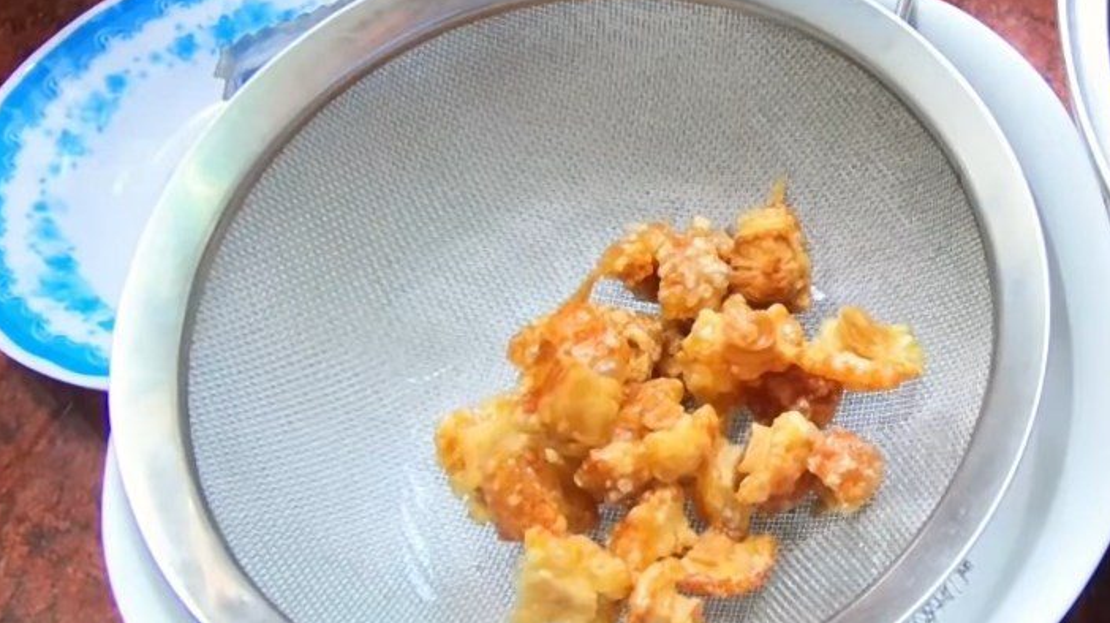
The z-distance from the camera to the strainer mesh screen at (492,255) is 558 mm.
